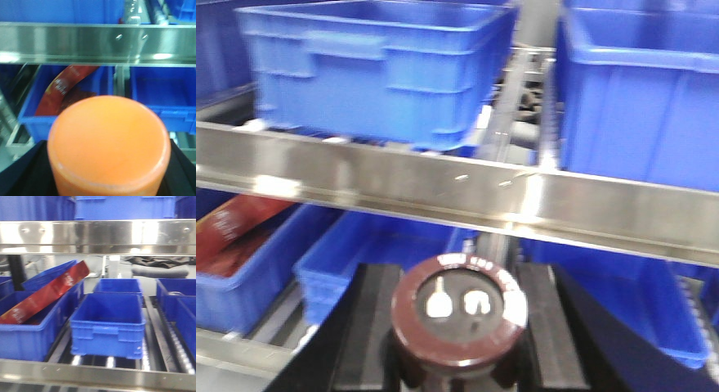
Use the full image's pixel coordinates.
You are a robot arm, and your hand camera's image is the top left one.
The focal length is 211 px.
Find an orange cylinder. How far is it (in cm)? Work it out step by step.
Pixel: (108, 145)
Opposite edges: (47, 150), (170, 150)
Size in the image = 170 - 47 = 123 px
True size ≈ 4.8 cm
Distance from the camera = focal length * true size / size in the image = 211 * 4.8 / 123 = 8.2 cm
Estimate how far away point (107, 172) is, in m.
0.073
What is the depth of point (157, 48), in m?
0.479
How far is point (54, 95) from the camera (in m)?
0.925
